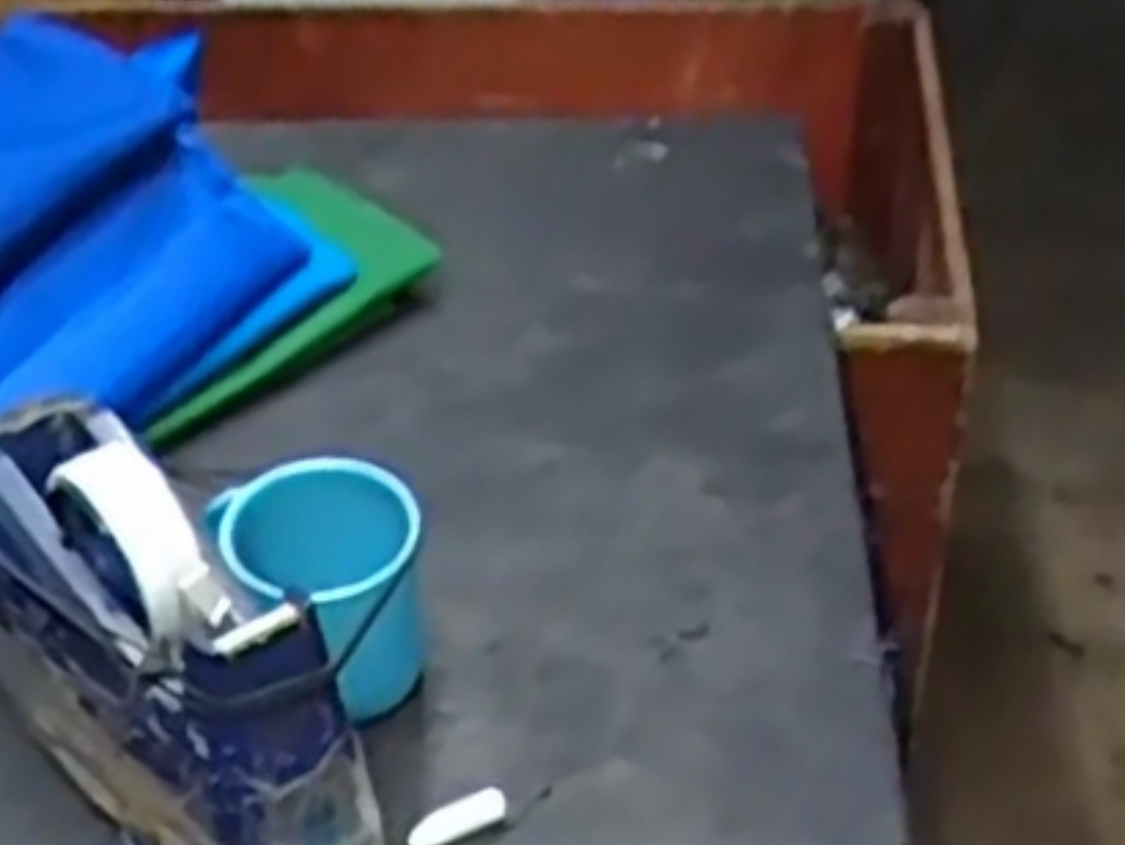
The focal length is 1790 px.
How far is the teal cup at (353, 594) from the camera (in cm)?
69.2
